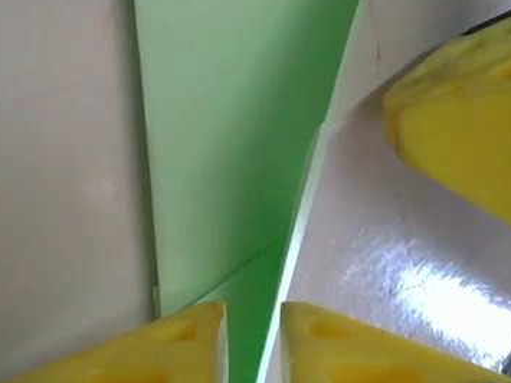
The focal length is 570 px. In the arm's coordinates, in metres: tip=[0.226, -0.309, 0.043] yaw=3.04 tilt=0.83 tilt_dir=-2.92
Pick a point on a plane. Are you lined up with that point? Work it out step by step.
Plane: at (231, 20)
Where the gripper would land if it went straight down: (153, 276)
Offset right in the image ~ 0.021 m
Offset up in the image ~ 0.049 m
Image right, in the arm's axes = (cos(yaw), sin(yaw)) = (cos(3.04), sin(3.04)) = (-0.995, 0.101)
Image up, in the arm's axes = (-sin(yaw), cos(yaw)) = (-0.101, -0.995)
Move = offset right * image right + offset up * image up = 0.021 * (-0.995, 0.101) + 0.049 * (-0.101, -0.995) = (-0.026, -0.047) m
Target = tip + move = (0.226, -0.309) + (-0.026, -0.047) = (0.200, -0.356) m
Distance to move = sqrt((-0.026)**2 + (-0.047)**2) = 0.054 m
Lined up (within 0.02 m)? 0.054 >= 0.02, so no
